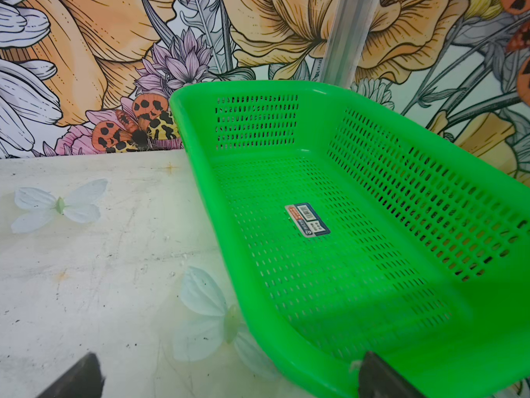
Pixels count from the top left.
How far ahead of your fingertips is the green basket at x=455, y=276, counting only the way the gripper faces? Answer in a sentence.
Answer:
The gripper's remaining advance to be level with the green basket at x=455, y=276 is 13.6 centimeters.
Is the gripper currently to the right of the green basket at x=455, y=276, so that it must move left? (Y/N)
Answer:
N.
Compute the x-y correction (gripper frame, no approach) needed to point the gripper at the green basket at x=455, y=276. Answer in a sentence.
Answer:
In the end effector's frame, pointing the fingers straight at the green basket at x=455, y=276 calls for a shift of 22.0 centimeters to the right and 7.2 centimeters down.
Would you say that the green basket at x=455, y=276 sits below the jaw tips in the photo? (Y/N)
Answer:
N.
